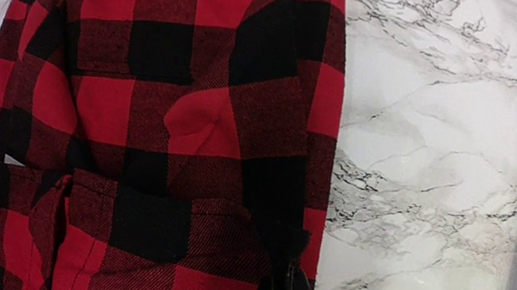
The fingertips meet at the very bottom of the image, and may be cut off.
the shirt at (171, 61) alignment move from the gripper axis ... Left 57 mm / up 56 mm
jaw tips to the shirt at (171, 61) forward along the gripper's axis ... 102 mm
